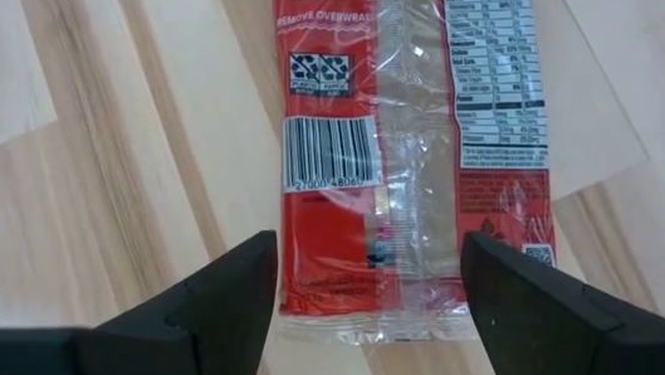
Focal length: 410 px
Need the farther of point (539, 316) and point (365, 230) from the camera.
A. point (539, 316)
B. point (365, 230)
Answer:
B
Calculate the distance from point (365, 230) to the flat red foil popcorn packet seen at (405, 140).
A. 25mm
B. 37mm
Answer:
B
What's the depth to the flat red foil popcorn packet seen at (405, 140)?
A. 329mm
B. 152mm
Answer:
B
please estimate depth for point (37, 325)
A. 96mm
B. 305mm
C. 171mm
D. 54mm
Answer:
C
